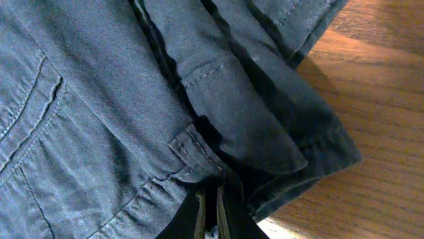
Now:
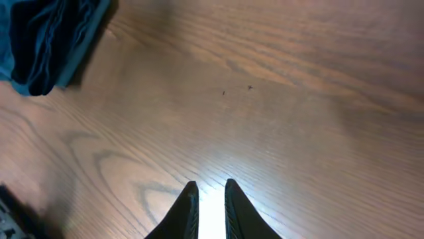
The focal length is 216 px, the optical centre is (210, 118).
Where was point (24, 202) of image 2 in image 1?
out of view
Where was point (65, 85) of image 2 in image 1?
out of view
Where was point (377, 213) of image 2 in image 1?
out of view
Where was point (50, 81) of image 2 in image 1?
out of view
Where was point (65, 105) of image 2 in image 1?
out of view
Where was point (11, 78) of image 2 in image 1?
out of view
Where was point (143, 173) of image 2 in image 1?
out of view
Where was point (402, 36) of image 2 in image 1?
out of view
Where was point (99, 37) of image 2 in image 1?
out of view
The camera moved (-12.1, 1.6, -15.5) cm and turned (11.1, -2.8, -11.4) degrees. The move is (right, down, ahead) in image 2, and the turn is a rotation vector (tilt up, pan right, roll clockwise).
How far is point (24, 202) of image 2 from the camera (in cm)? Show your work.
In image 1: out of view, so can't triangulate
Estimated depth ≈ 43.2 cm
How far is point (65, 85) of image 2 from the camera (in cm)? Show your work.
In image 1: out of view, so can't triangulate
Estimated depth ≈ 43.1 cm
